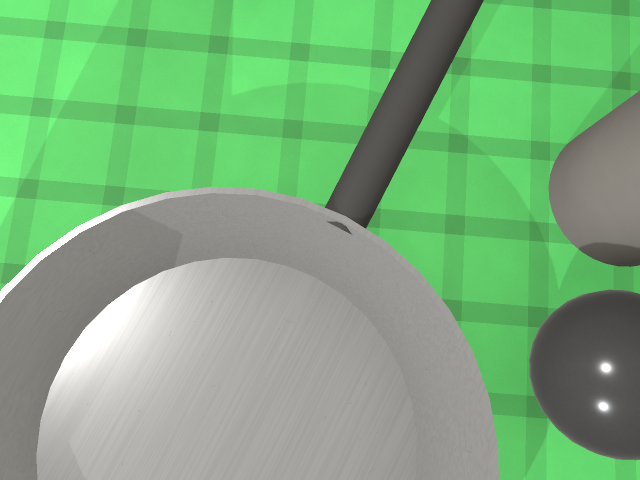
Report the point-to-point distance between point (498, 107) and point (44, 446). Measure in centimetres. 29.4 cm
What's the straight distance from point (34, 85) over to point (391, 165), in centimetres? 20.2 cm
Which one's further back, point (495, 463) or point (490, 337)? point (490, 337)
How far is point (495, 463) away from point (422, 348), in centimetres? 5.8 cm
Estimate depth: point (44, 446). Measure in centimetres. 27.4 cm
